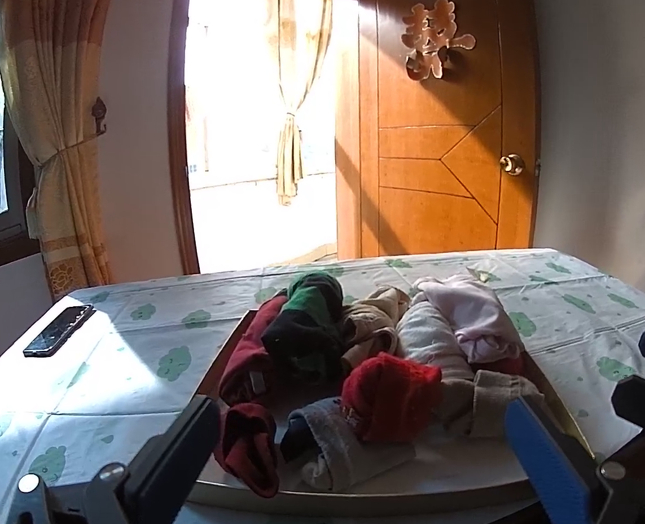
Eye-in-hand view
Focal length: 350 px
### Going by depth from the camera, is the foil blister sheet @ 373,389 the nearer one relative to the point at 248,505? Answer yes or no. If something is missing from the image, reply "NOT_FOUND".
NOT_FOUND

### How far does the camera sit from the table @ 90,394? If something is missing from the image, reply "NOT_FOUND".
29.4 centimetres.

